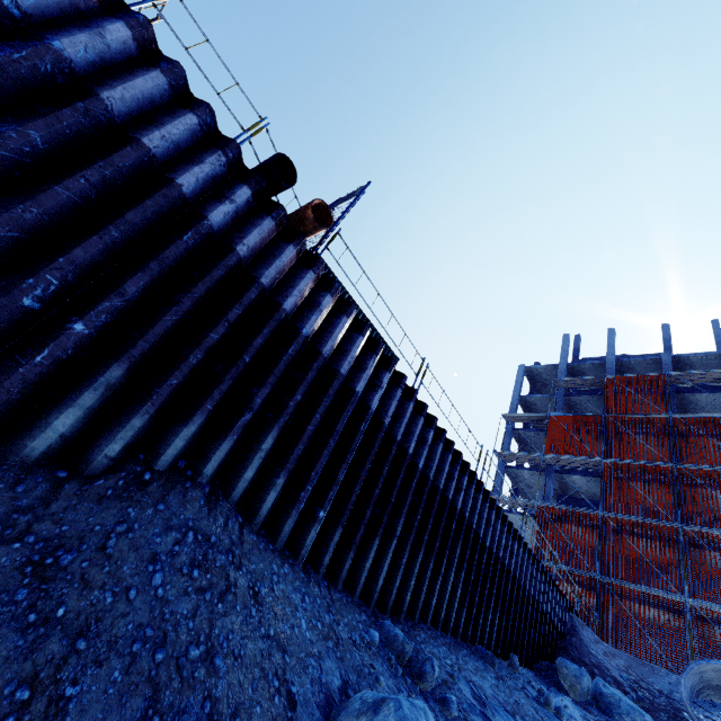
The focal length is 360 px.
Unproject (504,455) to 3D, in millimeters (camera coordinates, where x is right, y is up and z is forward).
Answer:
(12513, -8293, 31406)

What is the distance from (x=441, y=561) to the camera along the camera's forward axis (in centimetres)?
799

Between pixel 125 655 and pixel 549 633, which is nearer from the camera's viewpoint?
pixel 125 655

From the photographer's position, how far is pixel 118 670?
248cm

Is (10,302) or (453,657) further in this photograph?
(453,657)

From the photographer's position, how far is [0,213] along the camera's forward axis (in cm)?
319

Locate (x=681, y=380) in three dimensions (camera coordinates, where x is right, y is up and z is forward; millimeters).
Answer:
(24866, -1530, 27969)

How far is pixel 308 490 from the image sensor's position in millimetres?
5402

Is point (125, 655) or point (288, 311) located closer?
point (125, 655)

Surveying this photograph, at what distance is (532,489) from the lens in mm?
33188

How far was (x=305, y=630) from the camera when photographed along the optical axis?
4.16m

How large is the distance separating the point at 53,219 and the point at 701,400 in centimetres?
3887

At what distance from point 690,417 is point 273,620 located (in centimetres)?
3222

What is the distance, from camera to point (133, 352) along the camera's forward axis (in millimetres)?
3850

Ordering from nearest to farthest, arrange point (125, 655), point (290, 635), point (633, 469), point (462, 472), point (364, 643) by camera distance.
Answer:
point (125, 655)
point (290, 635)
point (364, 643)
point (462, 472)
point (633, 469)

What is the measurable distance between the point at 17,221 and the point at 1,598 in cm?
305

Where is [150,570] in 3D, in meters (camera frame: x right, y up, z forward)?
(-1.83, -1.83, 3.15)

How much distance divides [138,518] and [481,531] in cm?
861

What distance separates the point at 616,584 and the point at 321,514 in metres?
24.5

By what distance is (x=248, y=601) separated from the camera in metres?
3.71

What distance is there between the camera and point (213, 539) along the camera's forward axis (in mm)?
3904

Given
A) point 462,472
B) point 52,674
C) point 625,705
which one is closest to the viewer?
point 52,674

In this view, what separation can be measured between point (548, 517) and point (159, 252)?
95.8 ft
